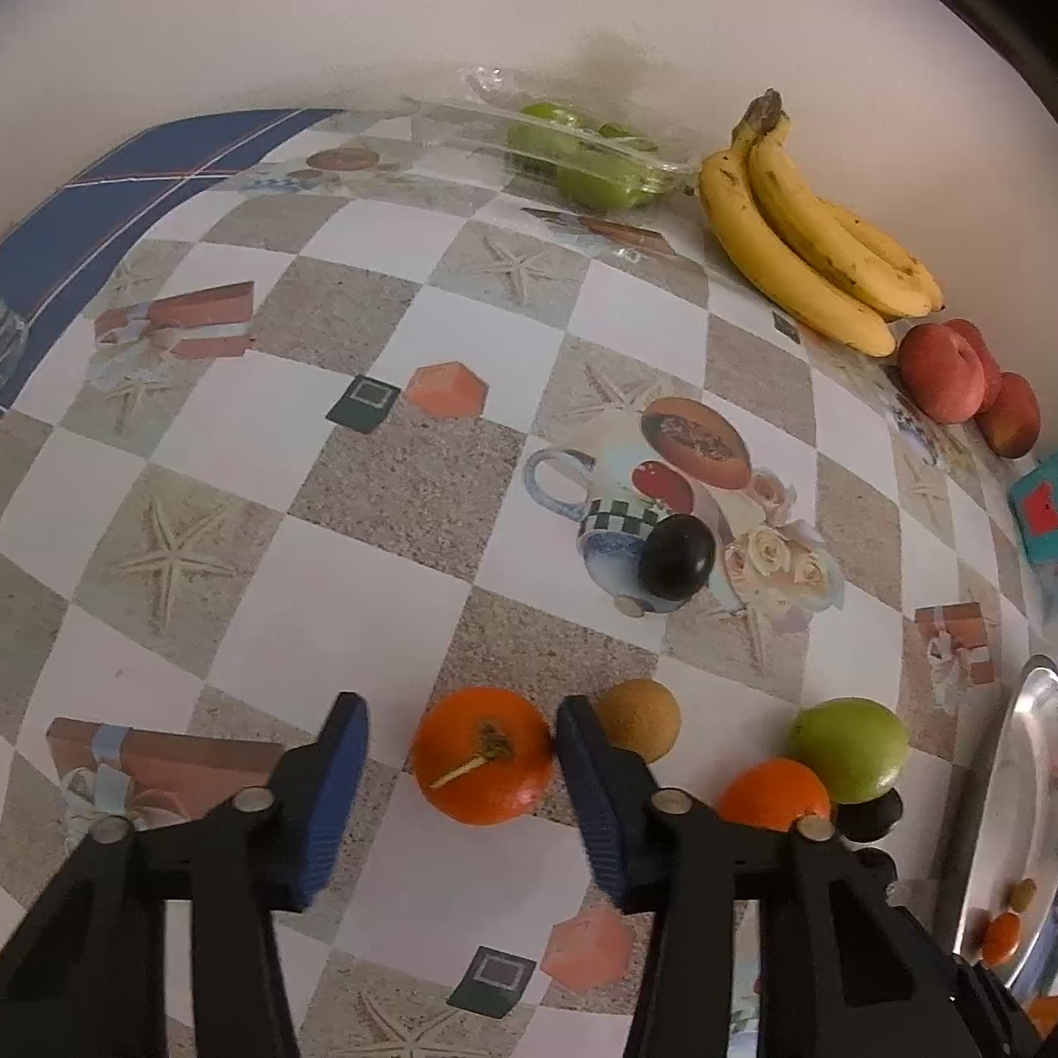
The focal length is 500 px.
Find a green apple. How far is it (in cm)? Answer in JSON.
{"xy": [852, 744], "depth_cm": 11.6}
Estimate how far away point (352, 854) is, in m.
0.127
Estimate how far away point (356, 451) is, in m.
0.171
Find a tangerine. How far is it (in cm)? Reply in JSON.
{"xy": [481, 747], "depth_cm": 11.2}
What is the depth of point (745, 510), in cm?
17.6
